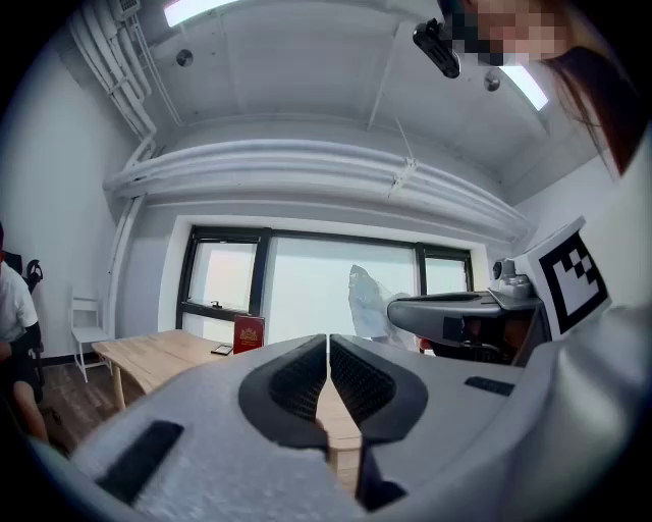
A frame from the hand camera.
How far into the scene is the spot at pixel (x=212, y=298), counting from the camera (centimeters)? Roughly is fine. -> 138 cm
For this image, determine the depth of the spot at pixel (x=270, y=283). Measure in centimeters. Roughly is fine. -> 145 cm
is the spot at pixel (x=315, y=258) behind the spot at pixel (x=256, y=298) depth-wise -> Yes
What's the additional depth of the spot at pixel (x=386, y=242) compared with the spot at pixel (x=223, y=190) (centimeters)? Roughly is fine. -> 36 cm
Work out how far the spot at pixel (x=239, y=132) is from the spot at pixel (x=212, y=298). Measure in centimeters. Roughly is fine. -> 196 cm
